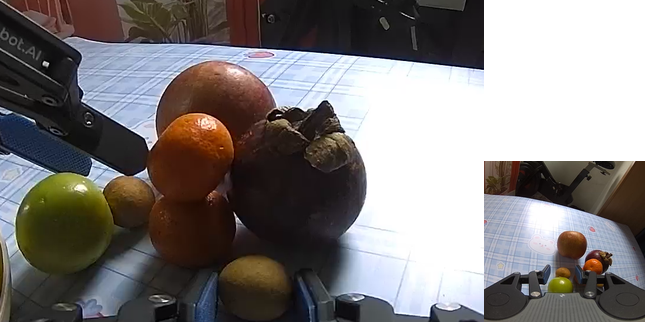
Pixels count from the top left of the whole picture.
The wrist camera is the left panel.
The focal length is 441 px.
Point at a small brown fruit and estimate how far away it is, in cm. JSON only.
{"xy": [256, 300], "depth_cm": 15.1}
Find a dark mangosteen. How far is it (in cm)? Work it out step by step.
Pixel: (297, 189)
Opposite edges: (297, 240), (300, 109)
Span in the image = sqrt((300 - 297)**2 + (240 - 109)**2) = 131 px
Physical span ~ 5.2 cm
Depth = focal length * physical span / span in the image = 441 * 5.2 / 131 = 17.5 cm
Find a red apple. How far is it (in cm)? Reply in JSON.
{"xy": [215, 96], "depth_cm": 21.4}
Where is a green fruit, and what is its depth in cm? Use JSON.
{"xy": [63, 223], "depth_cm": 17.5}
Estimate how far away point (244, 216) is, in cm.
18.1
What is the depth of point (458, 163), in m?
0.227
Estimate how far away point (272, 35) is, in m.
1.220
